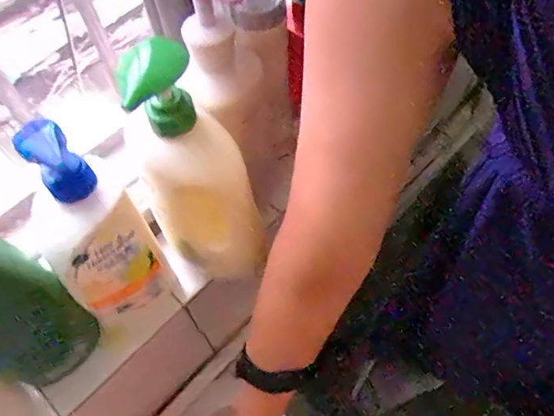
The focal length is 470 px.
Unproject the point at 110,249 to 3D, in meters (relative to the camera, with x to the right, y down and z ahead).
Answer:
(-0.136, 0.034, 0.387)

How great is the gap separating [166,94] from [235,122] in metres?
0.130

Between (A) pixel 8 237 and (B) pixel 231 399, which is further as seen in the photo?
(B) pixel 231 399

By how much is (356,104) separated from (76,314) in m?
0.307

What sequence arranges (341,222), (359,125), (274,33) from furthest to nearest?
(274,33) → (341,222) → (359,125)

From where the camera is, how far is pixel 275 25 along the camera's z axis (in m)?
0.410

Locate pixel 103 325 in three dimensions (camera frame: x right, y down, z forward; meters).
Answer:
(-0.167, 0.112, 0.454)

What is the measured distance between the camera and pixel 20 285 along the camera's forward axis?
364 mm

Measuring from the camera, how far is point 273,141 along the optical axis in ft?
1.689

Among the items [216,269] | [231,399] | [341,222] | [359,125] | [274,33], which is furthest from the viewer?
[231,399]

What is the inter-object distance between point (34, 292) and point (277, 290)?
0.193 meters

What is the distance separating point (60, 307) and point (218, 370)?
1.004ft

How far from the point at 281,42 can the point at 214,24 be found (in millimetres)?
77

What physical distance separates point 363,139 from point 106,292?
274mm

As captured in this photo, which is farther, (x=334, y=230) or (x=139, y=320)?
(x=139, y=320)

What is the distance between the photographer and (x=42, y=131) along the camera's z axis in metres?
0.317

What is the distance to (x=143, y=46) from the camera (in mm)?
304

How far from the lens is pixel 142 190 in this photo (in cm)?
57.7

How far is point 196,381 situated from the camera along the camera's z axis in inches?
25.35

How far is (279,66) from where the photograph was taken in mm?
446

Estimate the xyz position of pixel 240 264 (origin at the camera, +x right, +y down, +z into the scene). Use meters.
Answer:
(-0.036, 0.057, 0.473)

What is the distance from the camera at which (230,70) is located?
397mm

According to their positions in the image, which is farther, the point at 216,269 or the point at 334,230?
the point at 216,269
